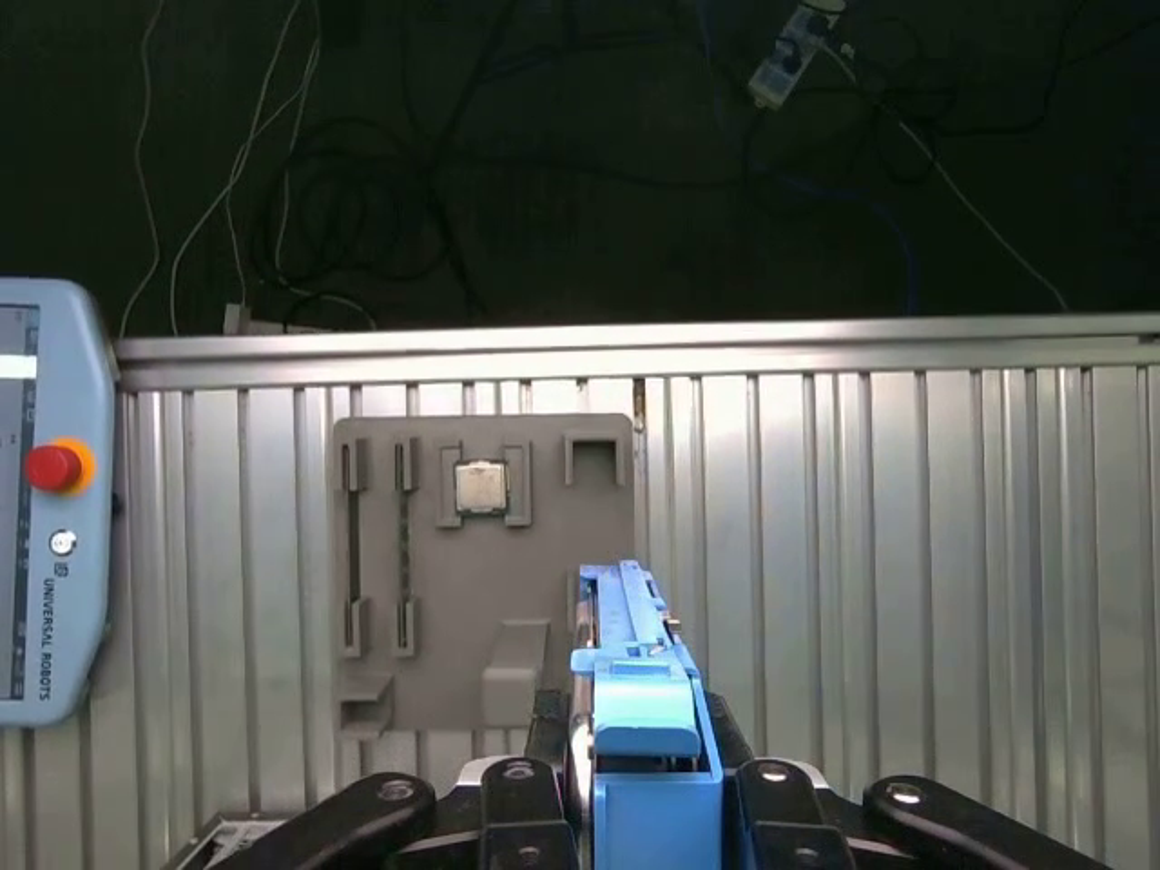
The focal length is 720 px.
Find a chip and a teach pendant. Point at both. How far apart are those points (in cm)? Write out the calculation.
Chip: pixel (479, 486), depth ≈ 48.4 cm
Teach pendant: pixel (46, 580), depth ≈ 46.6 cm
Difference in the image plane ≈ 29.0 cm
Depth difference = 48.4 - 46.6 = 1.8 cm
Total distance = sqrt(difference in the image plane^2 + depth difference^2) = sqrt(29.0^2 + 1.8^2) = 29.1 cm
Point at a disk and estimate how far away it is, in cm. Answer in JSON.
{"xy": [638, 698], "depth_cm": 12.2}
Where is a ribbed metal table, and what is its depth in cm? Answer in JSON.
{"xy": [907, 544], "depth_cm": 50.8}
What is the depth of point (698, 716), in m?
0.124
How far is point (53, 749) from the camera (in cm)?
50.1
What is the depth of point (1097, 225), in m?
1.352
